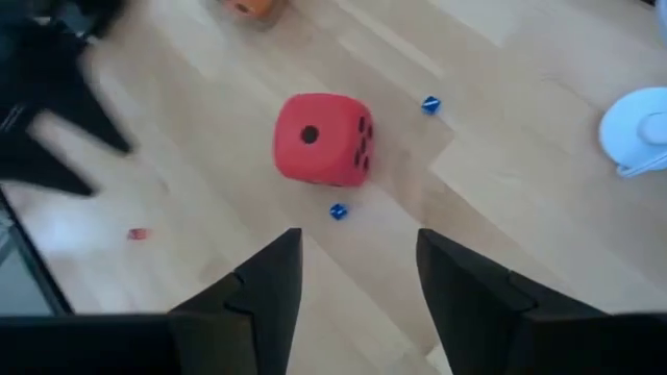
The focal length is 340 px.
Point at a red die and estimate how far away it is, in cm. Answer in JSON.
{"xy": [323, 136], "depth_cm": 29.8}
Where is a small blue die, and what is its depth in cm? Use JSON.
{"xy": [339, 209], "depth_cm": 36.4}
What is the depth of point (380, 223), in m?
0.36
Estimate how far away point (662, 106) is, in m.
0.27
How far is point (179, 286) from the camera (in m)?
0.43
